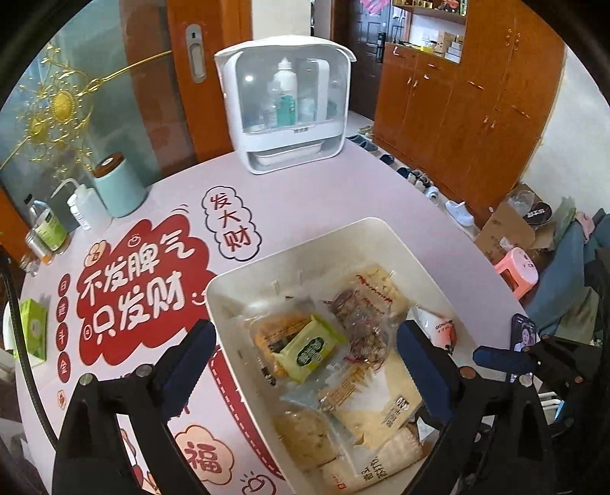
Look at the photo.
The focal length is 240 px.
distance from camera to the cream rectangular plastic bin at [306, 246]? 0.284 metres
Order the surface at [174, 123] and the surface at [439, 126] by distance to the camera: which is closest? The surface at [174, 123]
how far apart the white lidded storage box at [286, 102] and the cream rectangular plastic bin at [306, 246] 0.333 metres
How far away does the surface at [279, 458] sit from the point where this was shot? 0.151 metres
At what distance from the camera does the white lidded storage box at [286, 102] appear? 0.407 metres
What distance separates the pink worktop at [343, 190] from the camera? 0.473 metres
